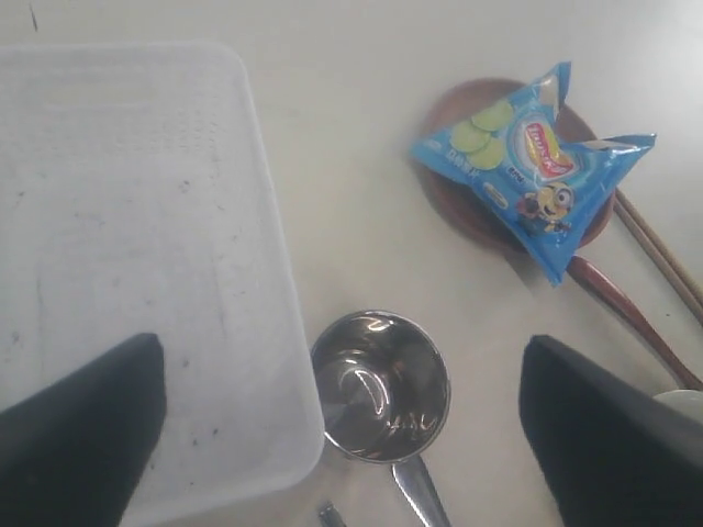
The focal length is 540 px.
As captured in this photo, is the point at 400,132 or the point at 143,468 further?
the point at 400,132

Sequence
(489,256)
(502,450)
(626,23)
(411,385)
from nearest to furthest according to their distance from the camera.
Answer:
1. (411,385)
2. (502,450)
3. (489,256)
4. (626,23)

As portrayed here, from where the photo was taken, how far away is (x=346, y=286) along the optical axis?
32.9 cm

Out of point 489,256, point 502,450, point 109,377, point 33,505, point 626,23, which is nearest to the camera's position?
point 33,505

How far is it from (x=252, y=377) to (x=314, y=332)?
45 mm

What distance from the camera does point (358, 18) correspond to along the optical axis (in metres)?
0.424

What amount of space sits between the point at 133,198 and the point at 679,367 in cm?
35.9

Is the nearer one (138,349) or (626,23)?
(138,349)

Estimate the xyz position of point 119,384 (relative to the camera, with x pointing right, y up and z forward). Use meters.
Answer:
(-0.041, -0.026, 0.096)

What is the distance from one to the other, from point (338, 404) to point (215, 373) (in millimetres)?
67

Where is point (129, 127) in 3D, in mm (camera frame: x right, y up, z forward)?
(-123, 62, 304)

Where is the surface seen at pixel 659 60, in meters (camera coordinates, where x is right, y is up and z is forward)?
(0.275, 0.158, 0.485)

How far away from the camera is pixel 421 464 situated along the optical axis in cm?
29.5

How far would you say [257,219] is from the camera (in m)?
0.271

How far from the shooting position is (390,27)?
427 millimetres

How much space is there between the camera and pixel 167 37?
14.77 inches

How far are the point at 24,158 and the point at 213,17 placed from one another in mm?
167

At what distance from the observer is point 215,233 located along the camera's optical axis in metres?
0.316

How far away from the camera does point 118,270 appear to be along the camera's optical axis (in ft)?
0.975

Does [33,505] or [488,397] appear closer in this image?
[33,505]

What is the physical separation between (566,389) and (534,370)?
13 millimetres

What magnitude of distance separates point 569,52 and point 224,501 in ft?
1.428

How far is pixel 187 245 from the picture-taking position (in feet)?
1.020
